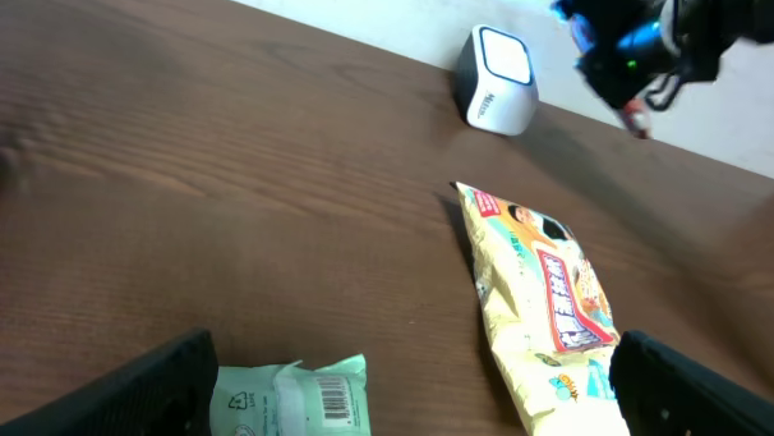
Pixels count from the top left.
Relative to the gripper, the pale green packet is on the left.
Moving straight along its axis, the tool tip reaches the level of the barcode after 7.7cm.
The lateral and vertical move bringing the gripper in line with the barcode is 3.8cm left and 10.0cm down.
